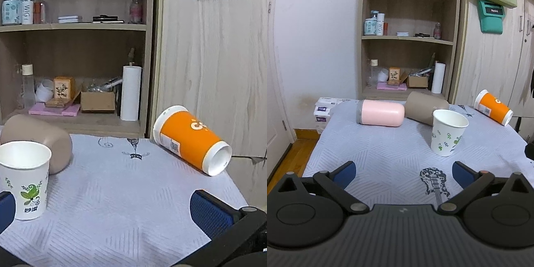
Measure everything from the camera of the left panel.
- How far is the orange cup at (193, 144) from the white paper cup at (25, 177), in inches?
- ~10.9 inches.
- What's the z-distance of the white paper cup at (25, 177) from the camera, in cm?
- ~28.4 centimetres.
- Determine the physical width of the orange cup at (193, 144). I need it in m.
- ~0.070 metres.
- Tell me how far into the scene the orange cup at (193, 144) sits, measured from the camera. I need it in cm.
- ~43.0 centimetres.
